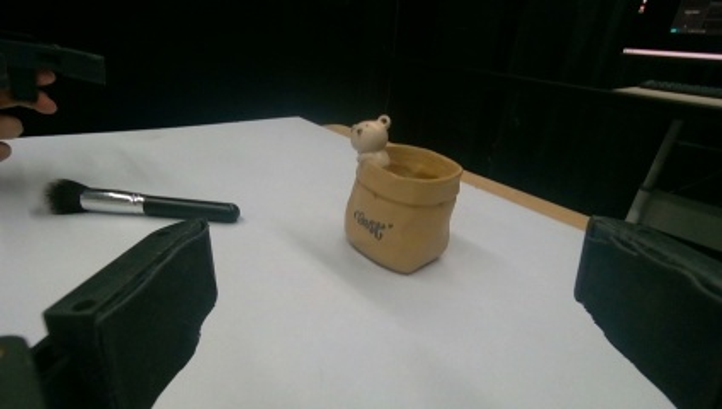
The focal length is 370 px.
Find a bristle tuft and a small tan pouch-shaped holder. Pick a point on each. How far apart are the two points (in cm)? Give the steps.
Bristle tuft: at (63, 191), depth ≈ 30.7 cm
Small tan pouch-shaped holder: at (402, 200), depth ≈ 25.3 cm
Offset in the image plane ≈ 27.7 cm
Depth offset = 30.7 - 25.3 = 5.4 cm
Distance = √(offset in the image plane² + depth offset²) = √(27.7² + 5.4²) = 28.2 cm
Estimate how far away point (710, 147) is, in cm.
131.7
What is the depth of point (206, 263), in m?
0.083
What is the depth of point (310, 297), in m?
0.247
